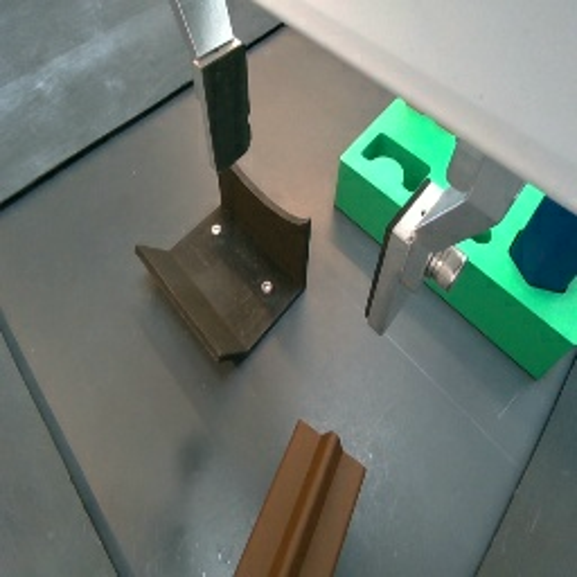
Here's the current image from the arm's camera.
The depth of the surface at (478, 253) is 12 inches.
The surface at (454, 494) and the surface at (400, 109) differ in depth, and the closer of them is the surface at (454, 494).
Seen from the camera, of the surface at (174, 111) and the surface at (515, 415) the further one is the surface at (174, 111).
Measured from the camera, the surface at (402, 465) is 11 inches away.
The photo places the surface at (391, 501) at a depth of 10 inches.
